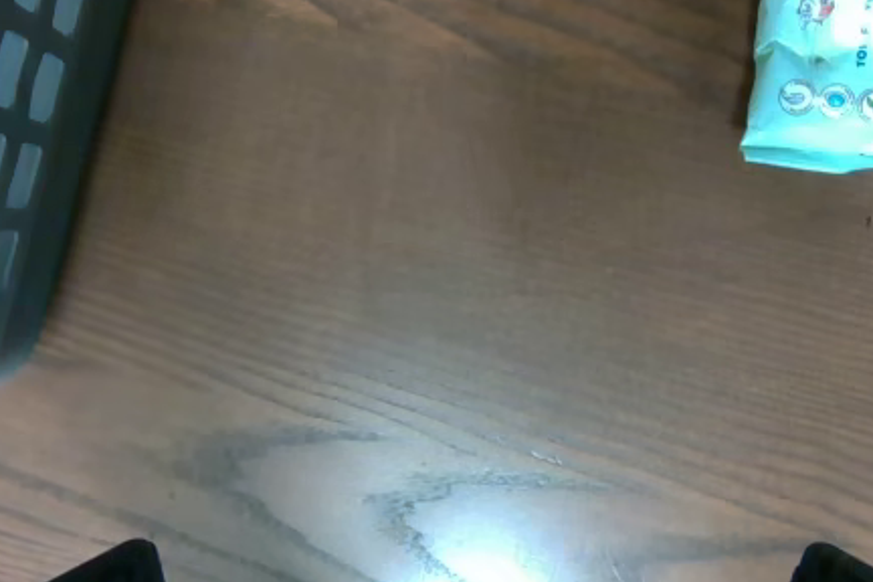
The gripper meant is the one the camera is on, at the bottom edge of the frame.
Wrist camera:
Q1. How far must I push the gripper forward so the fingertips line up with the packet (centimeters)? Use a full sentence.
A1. Along where the gripper points, the separation between its tips and the packet is 21.4cm.

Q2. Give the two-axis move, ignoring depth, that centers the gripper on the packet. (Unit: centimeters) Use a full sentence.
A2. Lining the jaws up with the packet requires a translation of 15.1cm to the right and 6.9cm up.

